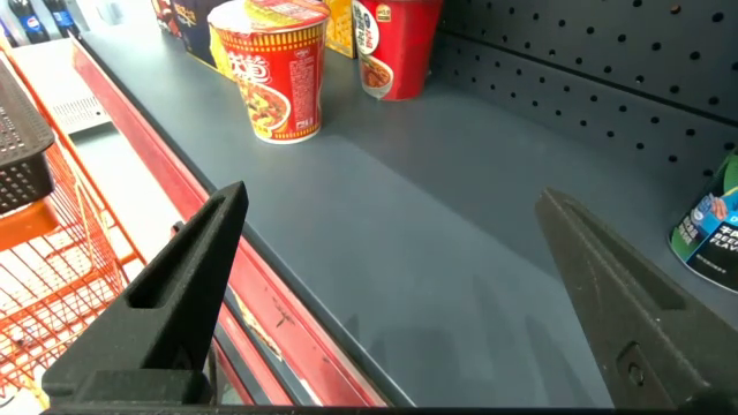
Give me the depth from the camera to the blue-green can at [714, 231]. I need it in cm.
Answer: Approximately 23.6 centimetres
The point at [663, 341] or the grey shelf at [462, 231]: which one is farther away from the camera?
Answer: The grey shelf at [462, 231]
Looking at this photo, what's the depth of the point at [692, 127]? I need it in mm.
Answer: Approximately 304 millimetres
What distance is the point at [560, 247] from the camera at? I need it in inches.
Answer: Approximately 4.2 inches
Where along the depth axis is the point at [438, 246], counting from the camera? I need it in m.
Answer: Approximately 0.270 metres
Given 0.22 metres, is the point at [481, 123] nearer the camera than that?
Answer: No
